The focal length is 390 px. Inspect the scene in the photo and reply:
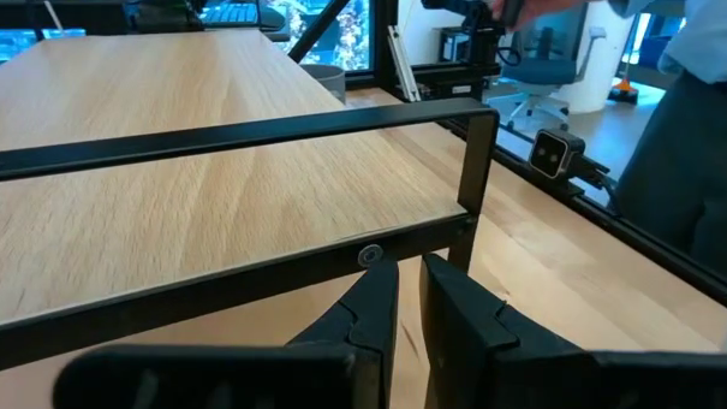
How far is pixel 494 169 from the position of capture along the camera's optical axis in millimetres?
471

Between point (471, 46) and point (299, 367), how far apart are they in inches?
35.50

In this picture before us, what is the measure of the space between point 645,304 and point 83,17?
941 millimetres

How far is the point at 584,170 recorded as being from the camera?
39.1cm

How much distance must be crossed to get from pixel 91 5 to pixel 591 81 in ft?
8.968

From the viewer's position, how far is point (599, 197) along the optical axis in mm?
399

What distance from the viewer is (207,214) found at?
11.7 cm

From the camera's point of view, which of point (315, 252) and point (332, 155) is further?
point (332, 155)

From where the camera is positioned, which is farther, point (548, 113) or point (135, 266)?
point (548, 113)

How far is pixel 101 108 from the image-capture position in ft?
0.648

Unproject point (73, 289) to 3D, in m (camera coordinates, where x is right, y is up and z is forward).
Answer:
(-0.066, -0.019, 0.090)

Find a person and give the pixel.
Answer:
(695, 126)

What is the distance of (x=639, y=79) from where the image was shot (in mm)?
2713

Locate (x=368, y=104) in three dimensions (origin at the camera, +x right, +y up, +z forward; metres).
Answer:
(0.009, 0.175, 0.679)

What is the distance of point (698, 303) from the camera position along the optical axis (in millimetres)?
283

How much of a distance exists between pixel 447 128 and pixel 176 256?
0.532 metres

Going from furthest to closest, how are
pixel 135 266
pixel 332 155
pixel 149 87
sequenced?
pixel 149 87, pixel 332 155, pixel 135 266

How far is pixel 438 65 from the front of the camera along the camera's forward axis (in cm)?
82.2
